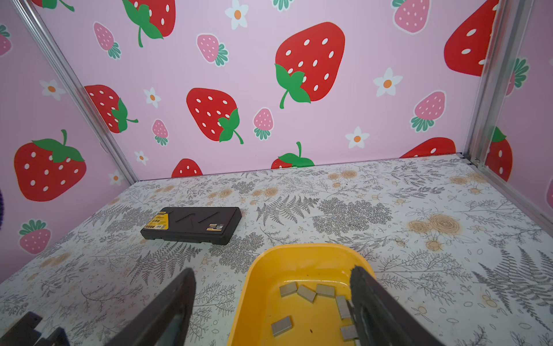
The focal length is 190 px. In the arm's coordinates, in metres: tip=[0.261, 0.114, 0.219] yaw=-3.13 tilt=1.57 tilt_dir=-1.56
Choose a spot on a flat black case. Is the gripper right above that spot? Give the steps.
Flat black case: at (191, 224)
Spot straight below the gripper: below the image
Offset right in the image ~ -0.237 m
Offset up in the image ~ 0.295 m
Image right, in the arm's axes = (cos(yaw), sin(yaw)) = (cos(-3.13), sin(-3.13)) = (-1.000, -0.012)
Image up, in the arm's axes = (-sin(yaw), cos(yaw)) = (0.012, -1.000)
Move = offset right * image right + offset up * image up = -0.237 * (-1.000, -0.012) + 0.295 * (0.012, -1.000) = (0.241, -0.292) m
New position = tip + move = (0.261, 0.114) + (0.241, -0.292) = (0.502, -0.178) m
Distance to move = sqrt(0.241**2 + (-0.292)**2) = 0.379 m
Lined up (within 0.02 m)? 0.379 >= 0.02, so no
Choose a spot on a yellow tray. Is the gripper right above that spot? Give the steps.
Yellow tray: at (254, 281)
Spot straight below the gripper: below the image
Offset right in the image ~ -0.062 m
Offset up in the image ~ 0.116 m
Image right, in the arm's axes = (cos(yaw), sin(yaw)) = (cos(-3.13), sin(-3.13)) = (-1.000, -0.012)
Image up, in the arm's axes = (-sin(yaw), cos(yaw)) = (0.012, -1.000)
Move = offset right * image right + offset up * image up = -0.062 * (-1.000, -0.012) + 0.116 * (0.012, -1.000) = (0.063, -0.115) m
New position = tip + move = (0.261, 0.114) + (0.063, -0.115) = (0.324, -0.001) m
Distance to move = sqrt(0.063**2 + (-0.115)**2) = 0.131 m
Lined up (within 0.02 m)? 0.131 >= 0.02, so no
